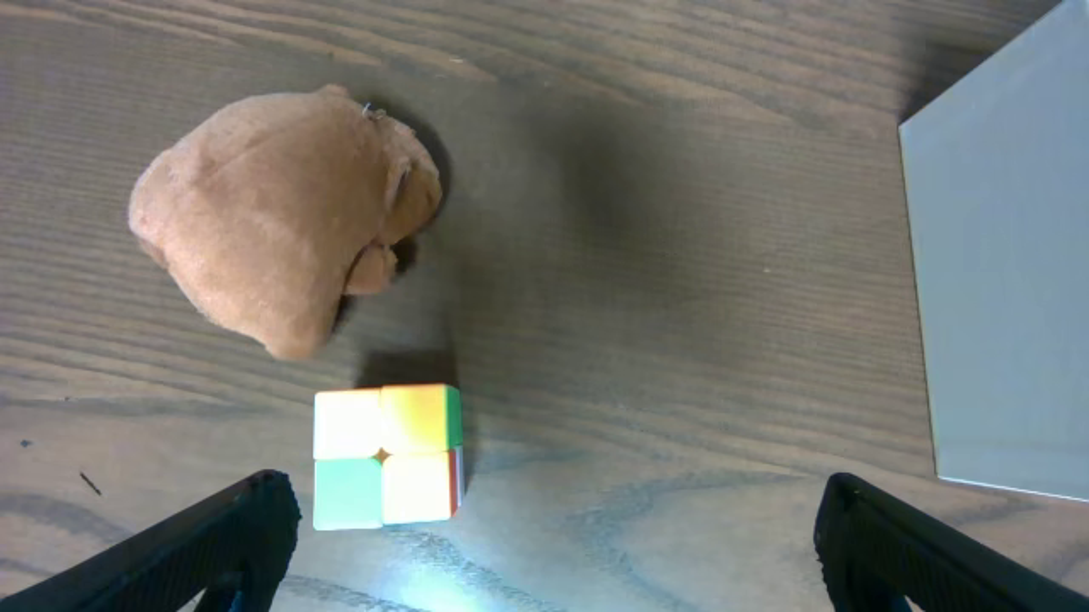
> What's the brown plush toy's width? Answer in a sentence.
In reality, the brown plush toy is 10 centimetres wide.
> what is distance of the small coloured puzzle cube to the camera
Answer in a sentence.
The image puts the small coloured puzzle cube at a depth of 20 centimetres.
